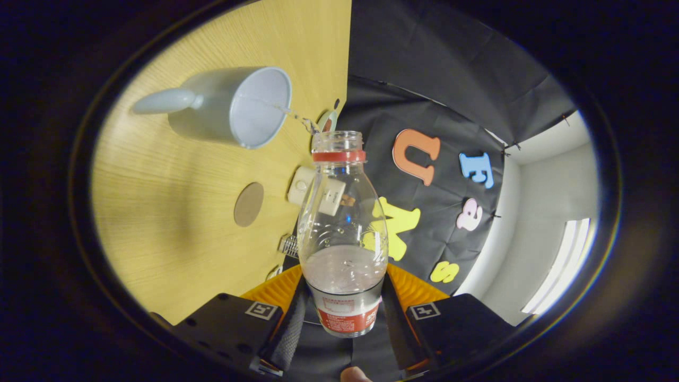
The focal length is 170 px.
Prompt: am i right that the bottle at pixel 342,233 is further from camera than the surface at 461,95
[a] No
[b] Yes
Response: a

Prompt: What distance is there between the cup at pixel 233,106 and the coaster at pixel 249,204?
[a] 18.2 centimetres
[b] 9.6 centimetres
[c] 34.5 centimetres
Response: c

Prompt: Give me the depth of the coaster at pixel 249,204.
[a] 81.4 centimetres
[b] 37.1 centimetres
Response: b

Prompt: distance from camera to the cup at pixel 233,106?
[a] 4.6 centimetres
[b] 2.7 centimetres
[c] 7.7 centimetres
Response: c

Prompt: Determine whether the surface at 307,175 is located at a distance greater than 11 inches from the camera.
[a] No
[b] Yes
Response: b

